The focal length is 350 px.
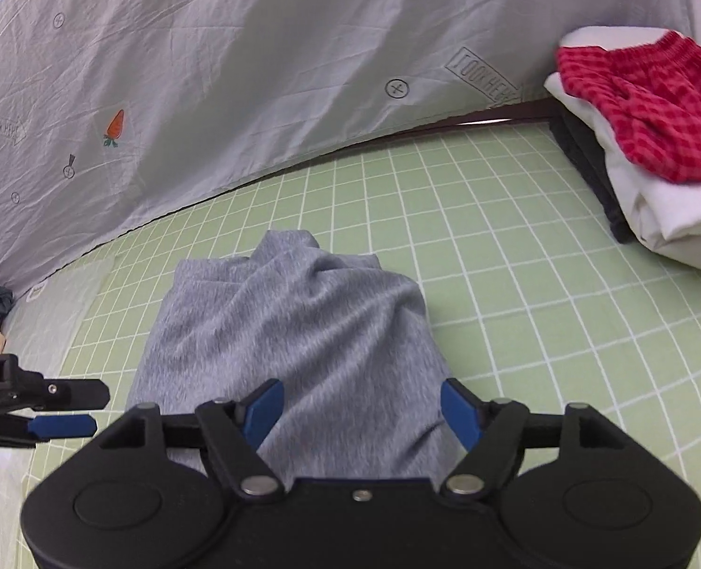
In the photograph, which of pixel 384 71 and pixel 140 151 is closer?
pixel 384 71

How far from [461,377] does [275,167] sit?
15.59 inches

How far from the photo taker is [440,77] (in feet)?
1.236

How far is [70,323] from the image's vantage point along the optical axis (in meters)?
0.401

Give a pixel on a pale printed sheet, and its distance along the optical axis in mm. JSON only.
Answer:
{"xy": [263, 89], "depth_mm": 416}

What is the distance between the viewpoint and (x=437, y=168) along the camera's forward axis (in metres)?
0.402

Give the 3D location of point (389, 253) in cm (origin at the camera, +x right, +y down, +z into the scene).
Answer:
(3.6, -2.8, 31.8)

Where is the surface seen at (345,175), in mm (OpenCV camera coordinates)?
(-7, -142, 442)

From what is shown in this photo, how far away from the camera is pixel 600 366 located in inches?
7.50

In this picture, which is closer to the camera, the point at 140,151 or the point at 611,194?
the point at 611,194

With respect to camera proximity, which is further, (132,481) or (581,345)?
(581,345)

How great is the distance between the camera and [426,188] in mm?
377

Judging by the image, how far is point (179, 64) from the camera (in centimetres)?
37.4

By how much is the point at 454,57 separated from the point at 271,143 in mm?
276

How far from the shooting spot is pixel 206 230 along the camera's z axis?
0.442m

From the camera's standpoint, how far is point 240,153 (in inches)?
18.88

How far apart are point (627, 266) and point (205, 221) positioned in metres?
0.508

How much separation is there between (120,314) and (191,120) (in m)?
0.289
